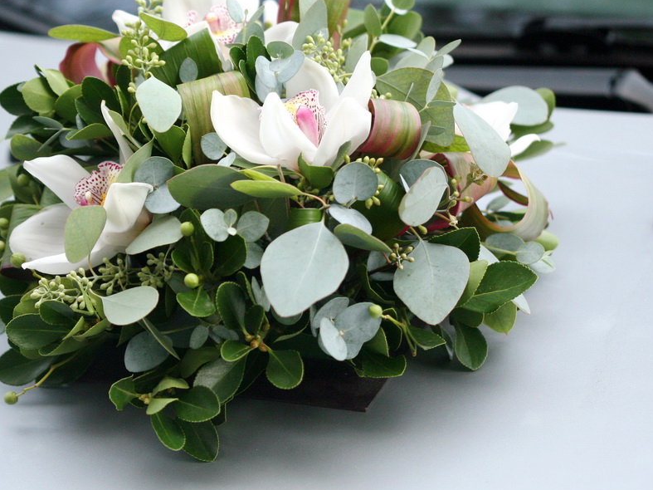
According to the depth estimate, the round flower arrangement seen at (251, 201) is 92.5 cm from the camera.
